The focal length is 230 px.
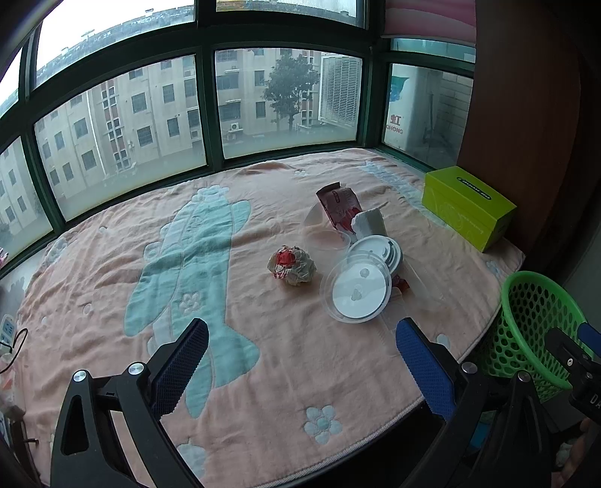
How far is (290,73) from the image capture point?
59.6 cm

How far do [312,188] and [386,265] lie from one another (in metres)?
0.338

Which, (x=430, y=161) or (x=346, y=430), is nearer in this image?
(x=346, y=430)

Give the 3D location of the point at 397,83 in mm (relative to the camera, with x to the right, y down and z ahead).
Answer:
(478, -845, 828)

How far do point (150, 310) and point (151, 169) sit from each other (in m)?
0.521

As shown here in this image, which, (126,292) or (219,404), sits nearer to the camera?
(219,404)

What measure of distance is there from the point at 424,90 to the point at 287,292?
115.5 cm

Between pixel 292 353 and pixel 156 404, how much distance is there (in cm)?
21.4

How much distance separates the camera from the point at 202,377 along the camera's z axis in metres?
0.226

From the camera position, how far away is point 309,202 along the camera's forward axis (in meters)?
0.511

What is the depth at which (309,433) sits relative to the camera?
0.602 ft

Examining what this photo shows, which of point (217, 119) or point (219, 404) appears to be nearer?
point (219, 404)

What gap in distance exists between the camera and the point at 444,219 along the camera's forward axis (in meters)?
0.464

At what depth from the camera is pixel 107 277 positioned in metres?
0.332

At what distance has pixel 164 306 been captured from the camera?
300 millimetres

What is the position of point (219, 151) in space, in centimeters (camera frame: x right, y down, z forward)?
(-25.3, -32.6, 64.3)

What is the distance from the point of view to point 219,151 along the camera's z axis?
2.113 ft

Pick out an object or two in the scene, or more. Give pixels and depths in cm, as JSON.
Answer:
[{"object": "red wrapper", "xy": [340, 205], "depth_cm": 39.5}, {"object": "white carton", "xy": [370, 223], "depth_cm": 36.4}, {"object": "crumpled paper ball", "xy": [292, 264], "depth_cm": 31.0}, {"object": "lime-green box", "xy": [468, 207], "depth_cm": 38.1}, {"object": "pink blanket", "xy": [263, 337], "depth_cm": 27.0}]
